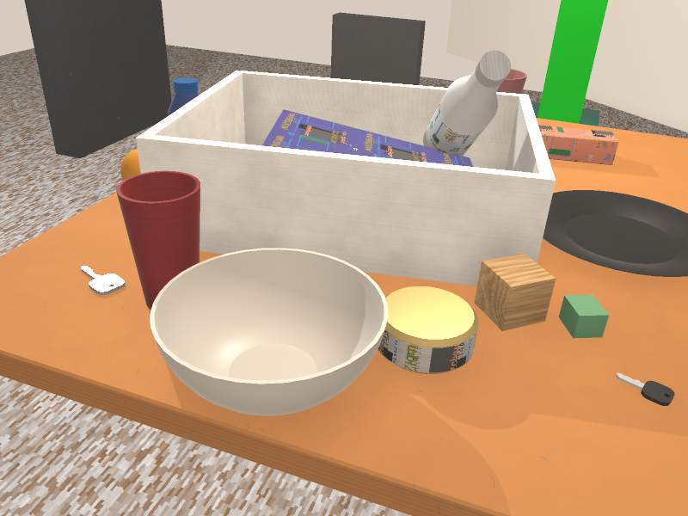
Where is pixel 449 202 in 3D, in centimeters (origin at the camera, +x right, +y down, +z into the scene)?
(9.9, -5.2, 57.2)

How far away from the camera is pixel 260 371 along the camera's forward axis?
1.578ft

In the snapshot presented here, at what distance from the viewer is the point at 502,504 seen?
0.386 meters

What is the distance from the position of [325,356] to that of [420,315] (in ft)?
0.280

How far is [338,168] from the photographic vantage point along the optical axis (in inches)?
22.66

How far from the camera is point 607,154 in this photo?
91.8 cm

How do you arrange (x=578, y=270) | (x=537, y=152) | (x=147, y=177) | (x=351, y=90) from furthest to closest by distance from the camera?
(x=351, y=90), (x=578, y=270), (x=537, y=152), (x=147, y=177)

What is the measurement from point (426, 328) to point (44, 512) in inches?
50.69

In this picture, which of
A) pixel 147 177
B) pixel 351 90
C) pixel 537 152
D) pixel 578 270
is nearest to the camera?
pixel 147 177

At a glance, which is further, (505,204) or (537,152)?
(537,152)

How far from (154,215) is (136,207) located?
15 millimetres

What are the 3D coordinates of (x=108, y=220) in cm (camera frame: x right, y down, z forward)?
(-27.2, -4.3, 70.3)

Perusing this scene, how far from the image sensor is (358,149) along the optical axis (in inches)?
27.15

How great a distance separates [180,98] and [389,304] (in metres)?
0.426

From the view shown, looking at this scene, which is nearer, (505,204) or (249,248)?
(505,204)

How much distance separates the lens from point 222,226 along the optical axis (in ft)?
2.067

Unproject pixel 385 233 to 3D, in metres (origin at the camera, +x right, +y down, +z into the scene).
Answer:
(0.041, -0.024, 0.600)

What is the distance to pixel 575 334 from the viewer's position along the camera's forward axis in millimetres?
539

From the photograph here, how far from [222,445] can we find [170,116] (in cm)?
37.4

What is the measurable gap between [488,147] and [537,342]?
374 millimetres

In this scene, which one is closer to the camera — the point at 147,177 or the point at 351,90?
the point at 147,177

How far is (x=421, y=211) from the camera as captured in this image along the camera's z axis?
1.909ft

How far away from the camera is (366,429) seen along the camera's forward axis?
437mm
